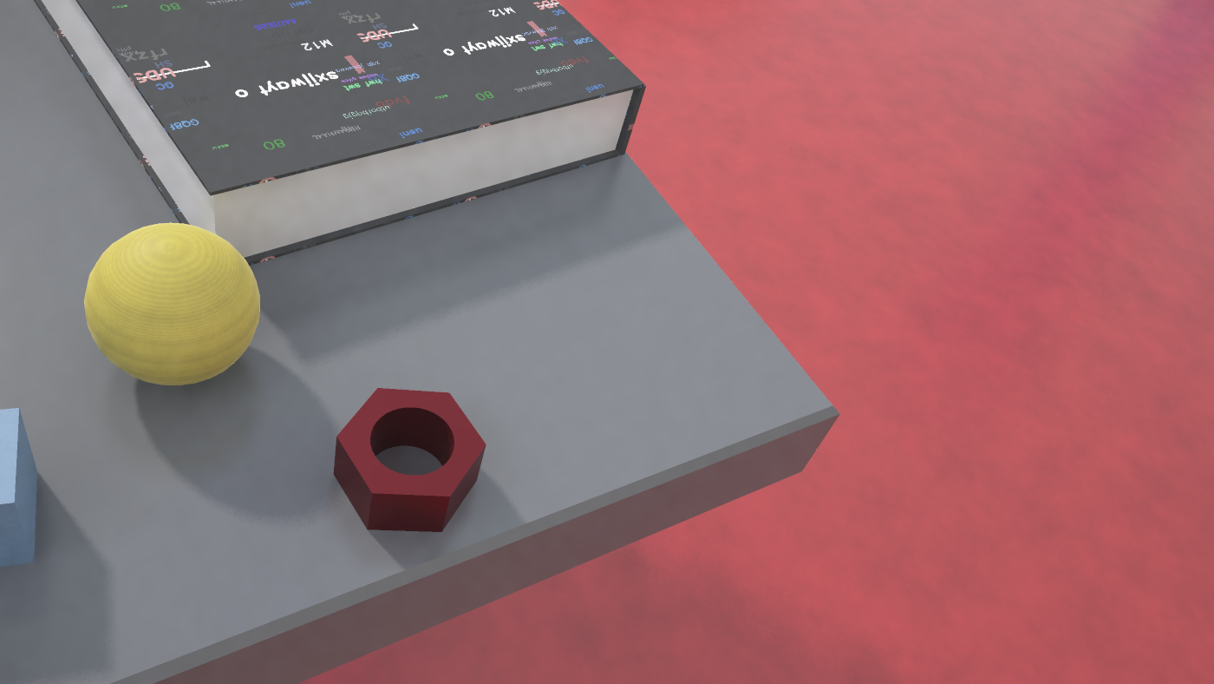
What distance separates the nut at (414, 428) from the point at (1148, 489)? Use a full sentence.
The distance from the nut at (414, 428) to the point at (1148, 489) is 125 centimetres.
What's the camera depth reading for the point at (540, 116)? Use a full sentence.
The scene depth at the point at (540, 116) is 27 centimetres.
I'd like to know the distance between the ball at (172, 304) and the point at (564, 0). Use a full sentence.
The segment joining the ball at (172, 304) and the point at (564, 0) has a length of 157 centimetres.
In this image, which is closer: the point at (1178, 397) or the ball at (172, 304)? Use a full sentence.
Of the point at (1178, 397) and the ball at (172, 304), the lower depth value goes to the ball at (172, 304).
what depth is the nut at (414, 428) at
Use a full sentence.
The nut at (414, 428) has a depth from the camera of 22 centimetres.
